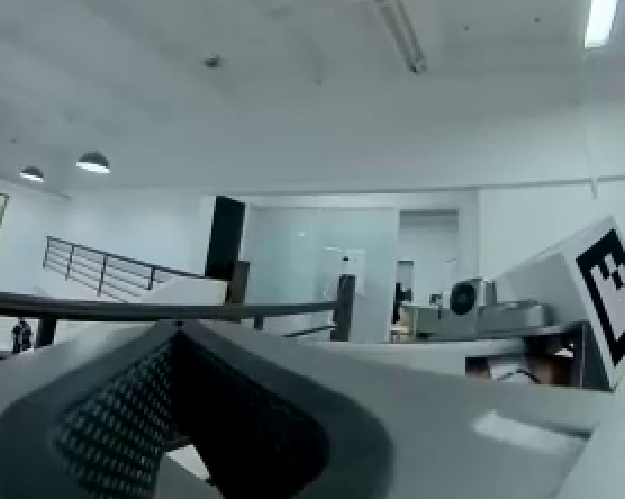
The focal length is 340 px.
the spot at pixel (21, 32)–the spot at pixel (306, 73) distance (centimeters):
375
distance between the spot at pixel (252, 167) and the spot at pixel (255, 88) (centimeters):
114
the spot at pixel (178, 313) camera distance (centimeters):
161
depth at the spot at pixel (252, 167) (centimeters):
438
